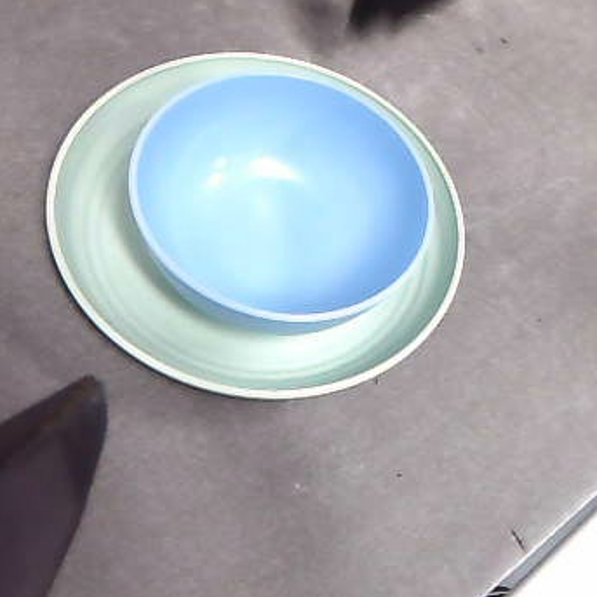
The green plate at (100, 251) is approximately 8.1 inches in width.
From where the picture was taken, the green plate at (100, 251) is about 14.7 inches away.
A string stretched from the blue bowl at (281, 194) to the green plate at (100, 251) would measure 3.7 inches.
